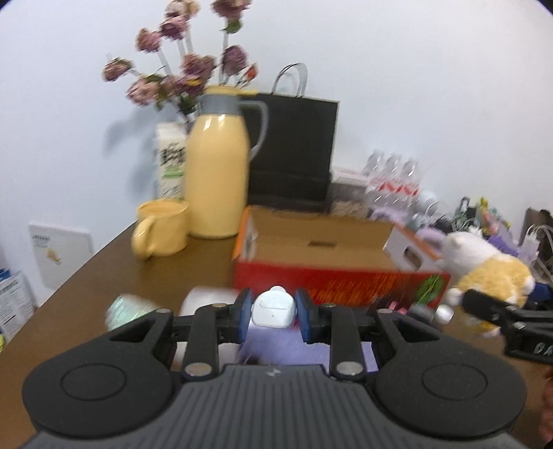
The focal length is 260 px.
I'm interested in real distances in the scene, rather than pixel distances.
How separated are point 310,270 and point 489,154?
3.111 ft

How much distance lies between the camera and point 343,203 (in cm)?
65.2

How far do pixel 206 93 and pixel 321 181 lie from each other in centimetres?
35.1

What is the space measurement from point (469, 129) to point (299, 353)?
0.956 m

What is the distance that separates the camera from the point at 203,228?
20.38 inches

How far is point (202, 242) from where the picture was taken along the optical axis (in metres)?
0.508

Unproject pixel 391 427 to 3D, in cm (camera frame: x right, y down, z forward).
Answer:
(2.4, 4.0, 3.7)

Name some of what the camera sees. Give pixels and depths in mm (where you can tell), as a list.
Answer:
- plush toy (484, 273)
- yellow thermos jug (217, 172): 488 mm
- black paper bag (293, 152): 624 mm
- white roll (207, 300)
- yellow mug (162, 228): 416 mm
- small white earbud case (273, 308): 123 mm

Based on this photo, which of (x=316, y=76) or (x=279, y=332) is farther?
(x=316, y=76)

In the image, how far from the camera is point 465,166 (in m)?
0.732

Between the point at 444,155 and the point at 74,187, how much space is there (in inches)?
52.75

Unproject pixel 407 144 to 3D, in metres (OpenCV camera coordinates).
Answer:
(0.422, -0.276, 0.713)

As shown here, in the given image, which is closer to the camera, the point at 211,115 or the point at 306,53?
the point at 211,115

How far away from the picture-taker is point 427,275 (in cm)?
32.3

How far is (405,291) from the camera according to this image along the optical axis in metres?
0.332

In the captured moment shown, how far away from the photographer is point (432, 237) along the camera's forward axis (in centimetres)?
54.2

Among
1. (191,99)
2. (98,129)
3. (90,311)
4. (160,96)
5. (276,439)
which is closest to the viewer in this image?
(276,439)

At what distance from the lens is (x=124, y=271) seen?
0.365 m
